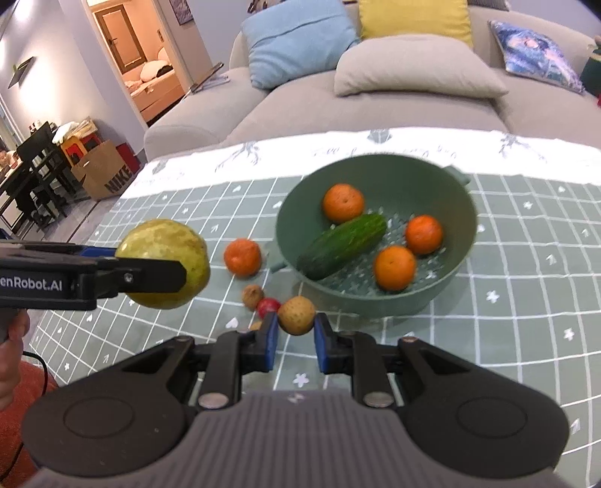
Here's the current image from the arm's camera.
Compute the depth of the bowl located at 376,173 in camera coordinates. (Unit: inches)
12.8 in.
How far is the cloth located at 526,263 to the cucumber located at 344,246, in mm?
225 mm.
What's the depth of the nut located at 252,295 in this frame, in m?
0.301 m.
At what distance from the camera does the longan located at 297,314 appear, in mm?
143 mm.
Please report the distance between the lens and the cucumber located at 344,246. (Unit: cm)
25.0 cm.
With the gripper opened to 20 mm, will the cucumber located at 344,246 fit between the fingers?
No.
